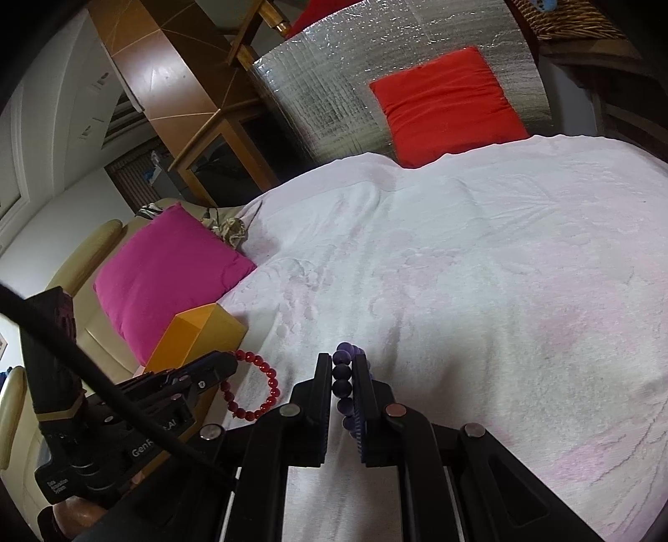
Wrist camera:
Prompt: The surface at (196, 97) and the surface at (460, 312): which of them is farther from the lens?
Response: The surface at (196, 97).

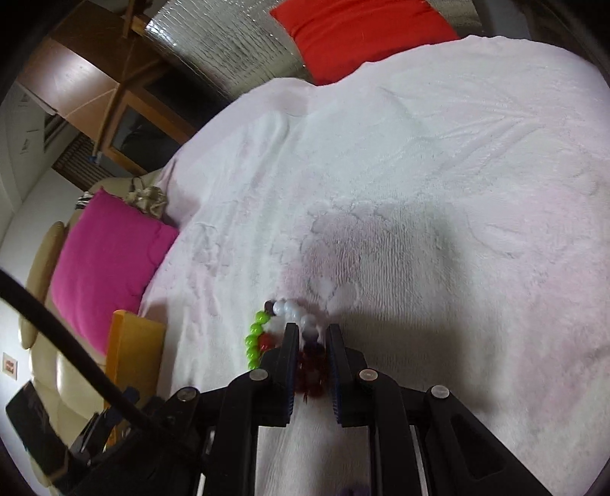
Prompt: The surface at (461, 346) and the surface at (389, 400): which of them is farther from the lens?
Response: The surface at (461, 346).

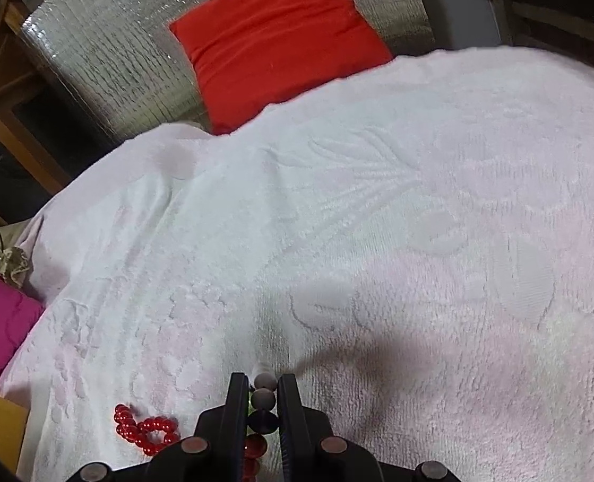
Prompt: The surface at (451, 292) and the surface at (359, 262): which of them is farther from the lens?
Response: The surface at (359, 262).

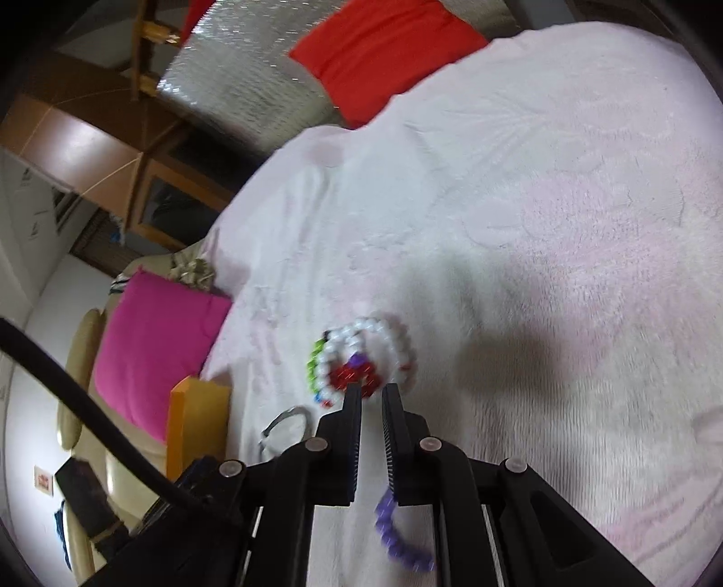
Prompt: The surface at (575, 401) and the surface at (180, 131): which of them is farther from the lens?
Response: The surface at (180, 131).

